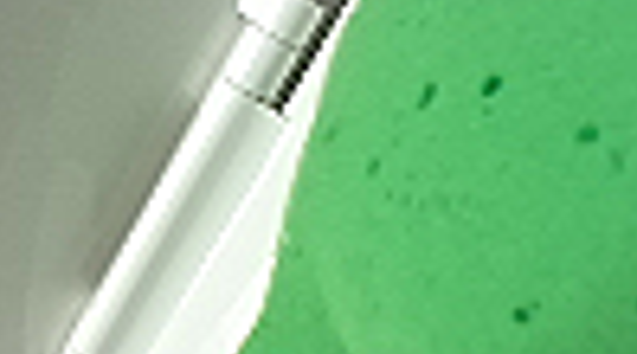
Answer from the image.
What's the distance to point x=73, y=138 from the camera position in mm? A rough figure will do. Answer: around 218 millimetres
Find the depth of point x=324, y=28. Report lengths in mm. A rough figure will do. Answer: around 216 millimetres
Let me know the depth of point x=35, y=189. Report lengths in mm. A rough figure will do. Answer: around 221 millimetres
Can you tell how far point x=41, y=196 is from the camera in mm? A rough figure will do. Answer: around 222 millimetres
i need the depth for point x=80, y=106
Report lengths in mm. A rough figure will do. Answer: around 215 millimetres
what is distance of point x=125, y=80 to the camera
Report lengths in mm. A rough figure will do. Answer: around 216 millimetres
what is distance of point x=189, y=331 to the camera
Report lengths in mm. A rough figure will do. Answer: around 226 millimetres
